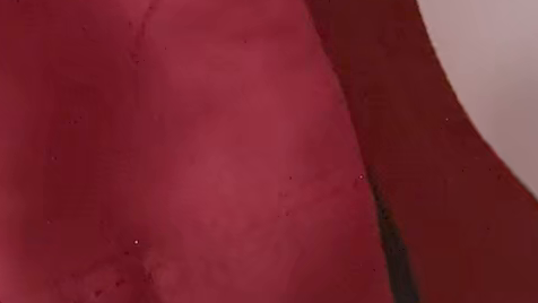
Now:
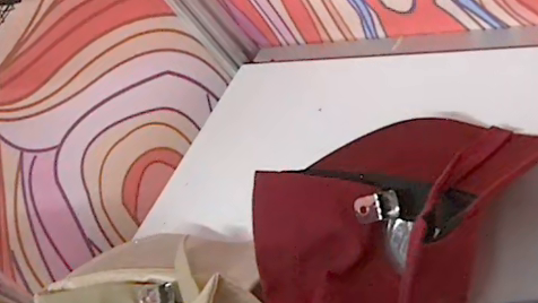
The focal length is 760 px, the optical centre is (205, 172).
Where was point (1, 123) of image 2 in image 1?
out of view
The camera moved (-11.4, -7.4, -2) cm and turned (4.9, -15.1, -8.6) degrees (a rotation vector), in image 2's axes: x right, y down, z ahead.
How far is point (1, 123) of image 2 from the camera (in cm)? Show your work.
Same point in image 1: out of view, so can't triangulate
Depth by eye ≈ 80.4 cm
